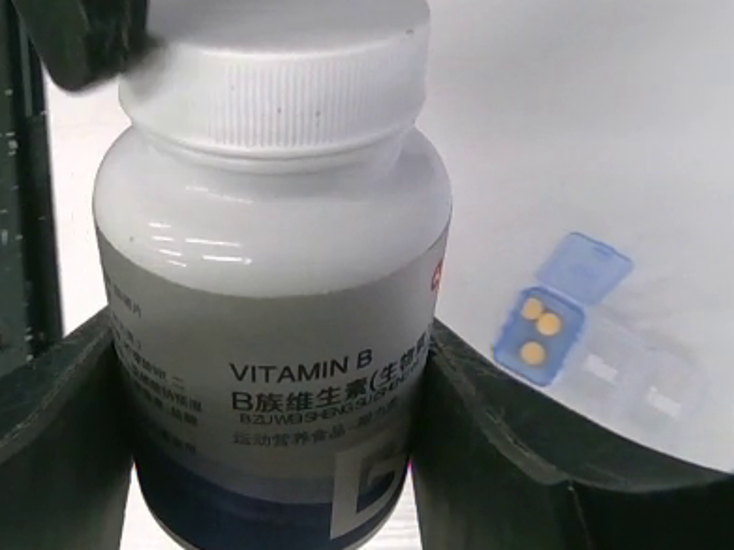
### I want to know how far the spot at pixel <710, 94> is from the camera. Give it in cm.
35

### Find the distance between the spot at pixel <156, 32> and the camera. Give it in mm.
77

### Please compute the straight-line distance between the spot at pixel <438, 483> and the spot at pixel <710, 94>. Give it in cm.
30

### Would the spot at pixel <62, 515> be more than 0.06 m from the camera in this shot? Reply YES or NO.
YES

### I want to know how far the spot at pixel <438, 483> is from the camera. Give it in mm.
112

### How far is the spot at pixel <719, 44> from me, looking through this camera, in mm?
350

